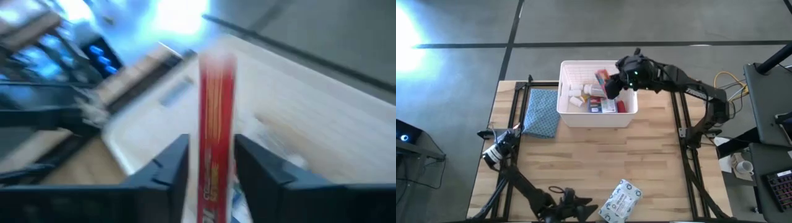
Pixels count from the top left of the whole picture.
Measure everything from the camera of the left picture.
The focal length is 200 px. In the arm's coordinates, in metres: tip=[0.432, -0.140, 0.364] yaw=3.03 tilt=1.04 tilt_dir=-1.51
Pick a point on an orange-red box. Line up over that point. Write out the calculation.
Orange-red box: at (216, 131)
Going straight down, the gripper lands at: (217, 146)
Error right in the picture: about 0.004 m
Error up in the picture: about -0.003 m
Picture right, in the arm's axes = (cos(yaw), sin(yaw)) = (cos(3.03), sin(3.03)) = (-0.994, 0.111)
Picture up, in the arm's axes = (-sin(yaw), cos(yaw)) = (-0.111, -0.994)
Move = error right * picture right + error up * picture up = 0.004 * (-0.994, 0.111) + (-0.003) * (-0.111, -0.994) = (-0.004, 0.003) m
Goal = tip + move = (0.432, -0.140) + (-0.004, 0.003) = (0.428, -0.137) m
Length of the move = sqrt((-0.004)^2 + 0.003^2) = 0.005 m
Lined up before the move (within 0.02 m)? 0.005 < 0.02, so yes
